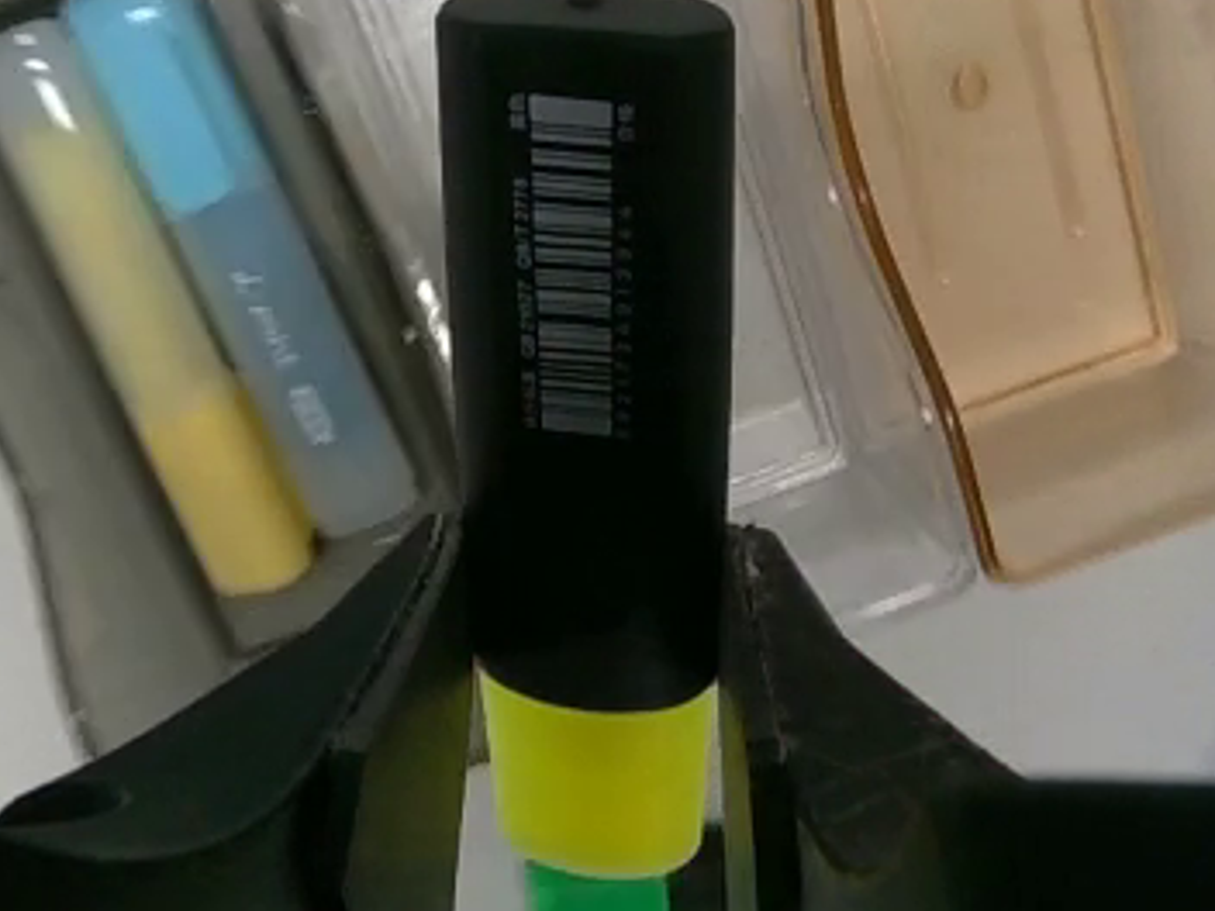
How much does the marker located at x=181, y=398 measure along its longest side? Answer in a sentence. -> The object referred to as the marker located at x=181, y=398 is roughly 118 mm long.
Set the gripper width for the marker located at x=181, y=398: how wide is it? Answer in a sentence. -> To fit around the marker located at x=181, y=398, the fingers should spread 21 mm.
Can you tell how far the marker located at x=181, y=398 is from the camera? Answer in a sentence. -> The camera sees the marker located at x=181, y=398 at a depth of 265 mm.
